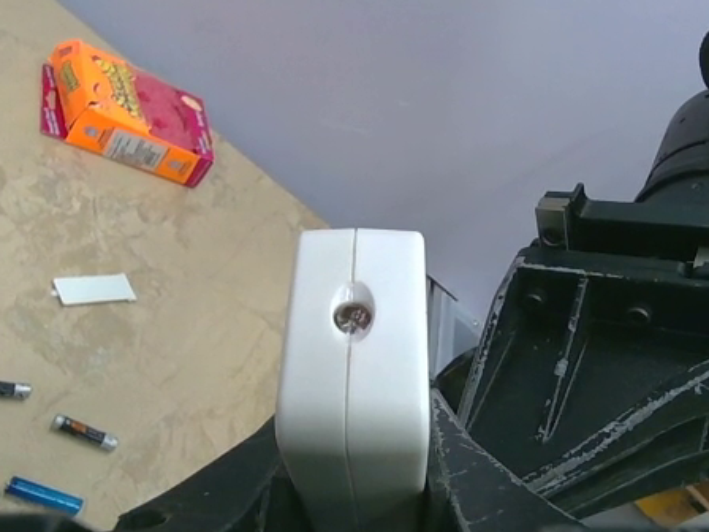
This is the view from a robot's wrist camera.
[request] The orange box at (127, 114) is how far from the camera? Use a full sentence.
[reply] The estimated depth of the orange box at (127, 114) from the camera is 59 centimetres.
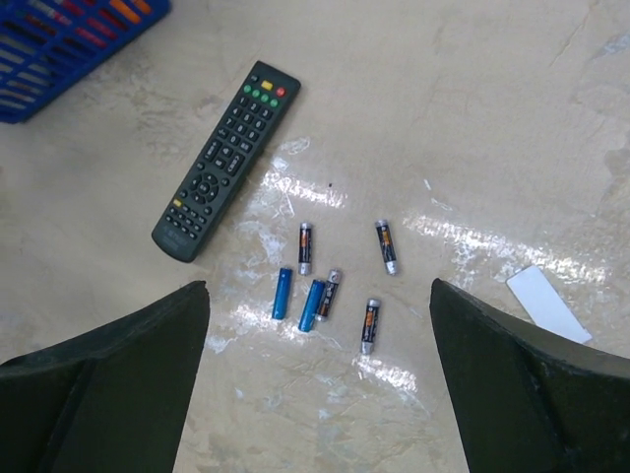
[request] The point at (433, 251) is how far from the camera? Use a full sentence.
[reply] The estimated depth of the point at (433, 251) from the camera is 30 centimetres.
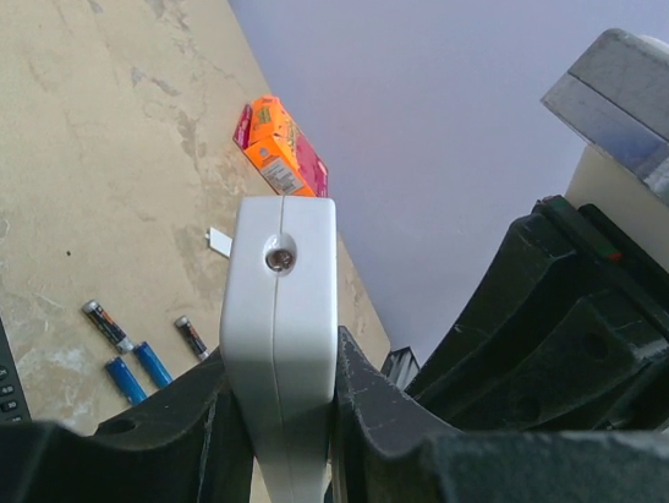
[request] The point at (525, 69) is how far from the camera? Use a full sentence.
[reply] The estimated depth of the point at (525, 69) from the camera is 69 centimetres.
